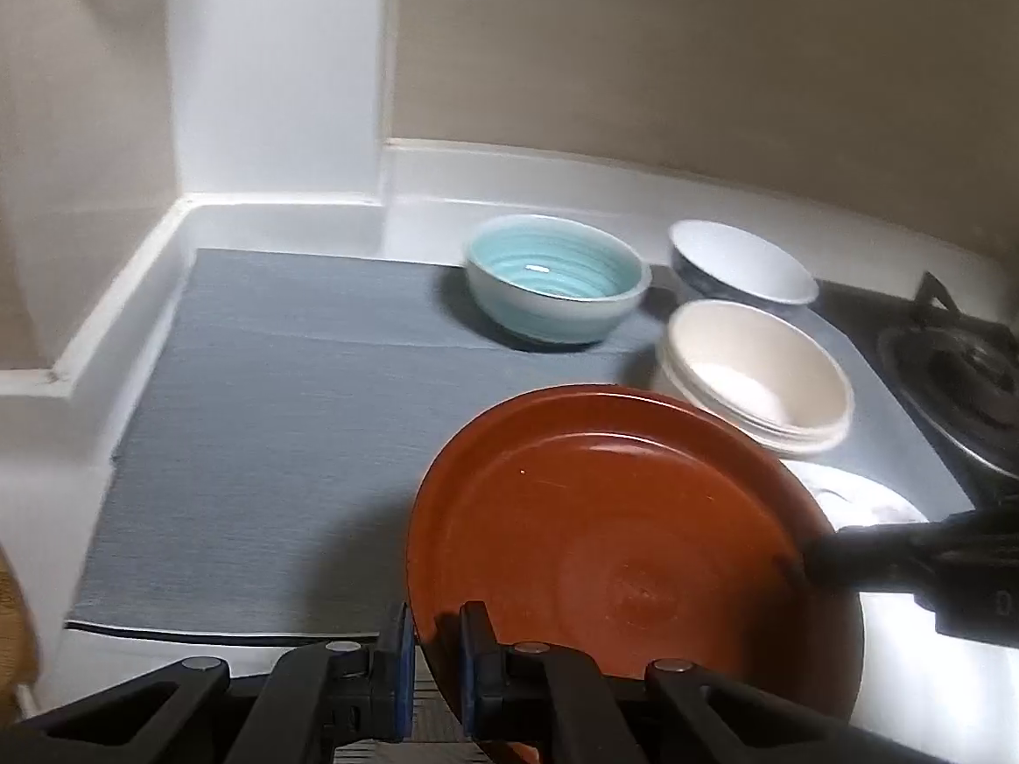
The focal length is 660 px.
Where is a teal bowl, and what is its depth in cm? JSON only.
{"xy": [534, 268], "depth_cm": 43.5}
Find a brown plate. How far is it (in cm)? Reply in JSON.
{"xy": [616, 524], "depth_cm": 19.8}
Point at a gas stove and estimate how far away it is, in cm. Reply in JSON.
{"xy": [947, 366], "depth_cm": 41.1}
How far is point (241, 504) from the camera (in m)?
0.287
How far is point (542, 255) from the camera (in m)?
0.435
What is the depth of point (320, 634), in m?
0.246
